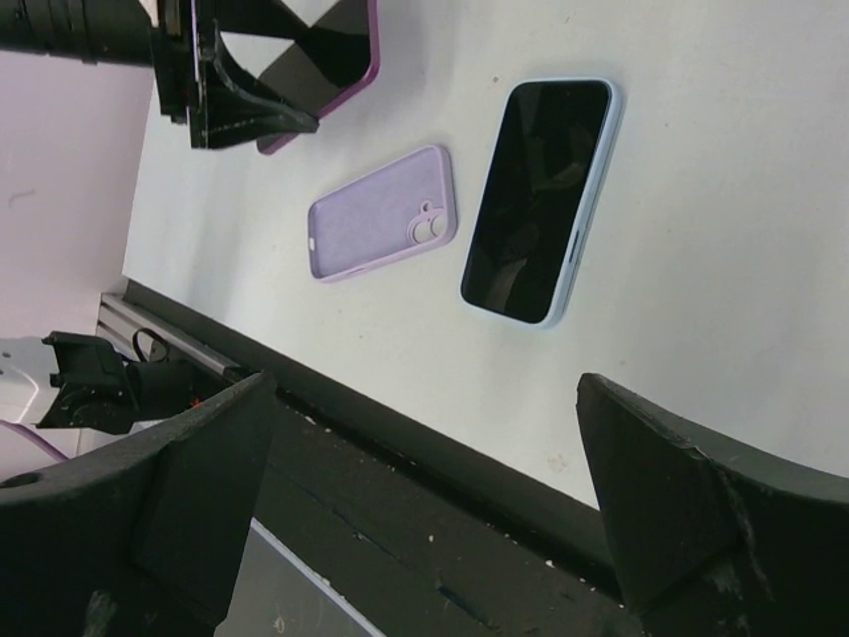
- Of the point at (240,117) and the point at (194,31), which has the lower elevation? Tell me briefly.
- The point at (240,117) is lower.
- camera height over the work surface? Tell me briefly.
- The camera is at 0.288 metres.
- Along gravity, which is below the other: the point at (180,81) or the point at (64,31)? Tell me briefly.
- The point at (180,81) is lower.
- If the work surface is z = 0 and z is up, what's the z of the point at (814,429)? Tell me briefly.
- It's 0.000 metres up.
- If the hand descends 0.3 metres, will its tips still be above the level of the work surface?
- Nope
